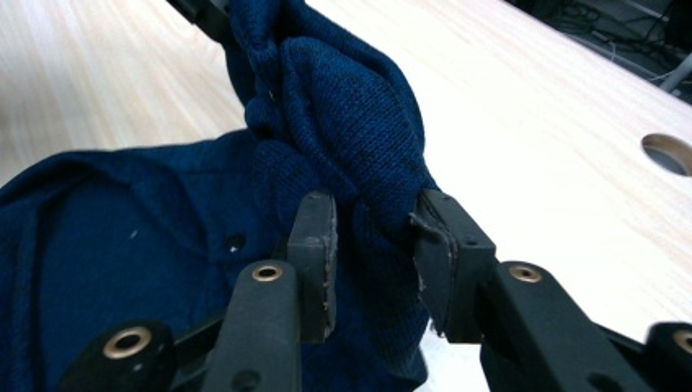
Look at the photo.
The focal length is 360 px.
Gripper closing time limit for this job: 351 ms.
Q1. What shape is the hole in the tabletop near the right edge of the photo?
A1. The hole is round.

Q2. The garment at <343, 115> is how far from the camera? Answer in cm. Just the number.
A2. 9.7

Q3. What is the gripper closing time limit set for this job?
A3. 351 ms

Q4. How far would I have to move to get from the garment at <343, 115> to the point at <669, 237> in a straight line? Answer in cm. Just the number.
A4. 28.4

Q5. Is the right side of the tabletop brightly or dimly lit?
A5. It is brightly lit, with part of it looking almost white.

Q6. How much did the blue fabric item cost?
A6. The photo can't tell.

